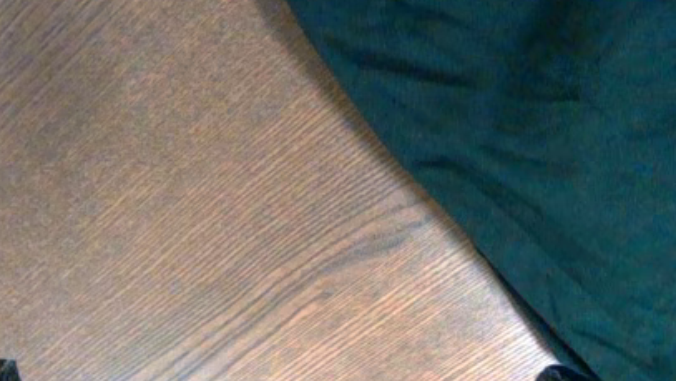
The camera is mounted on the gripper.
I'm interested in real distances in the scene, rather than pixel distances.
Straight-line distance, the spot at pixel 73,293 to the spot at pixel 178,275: 0.061 m.
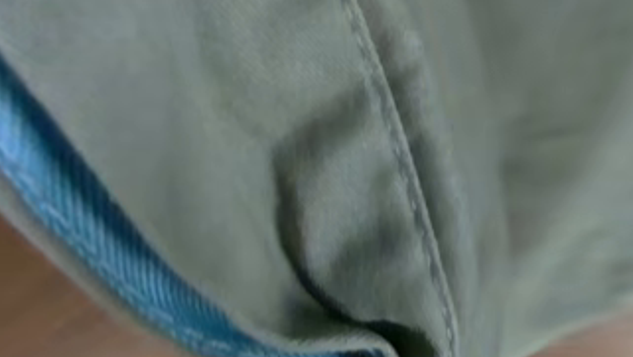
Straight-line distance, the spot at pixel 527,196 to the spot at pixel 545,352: 0.087 m.
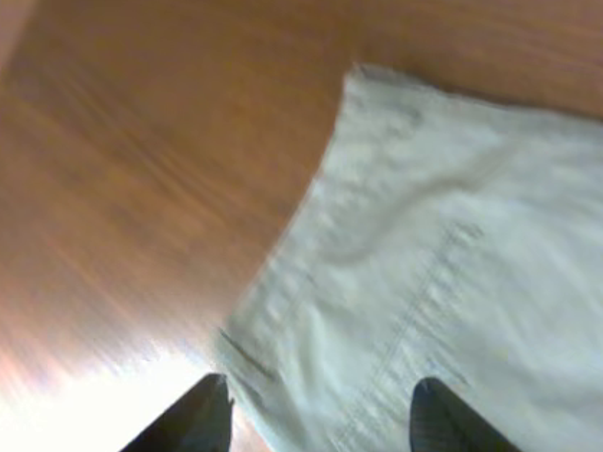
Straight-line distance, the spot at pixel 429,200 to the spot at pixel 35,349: 0.368 m.
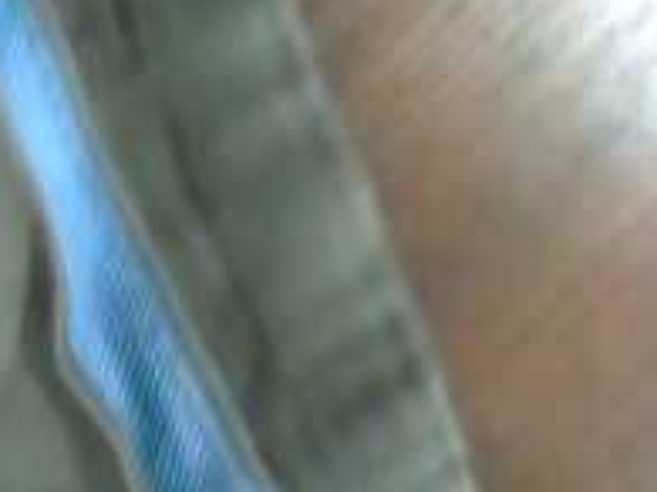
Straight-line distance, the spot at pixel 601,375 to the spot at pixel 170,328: 0.080 m.
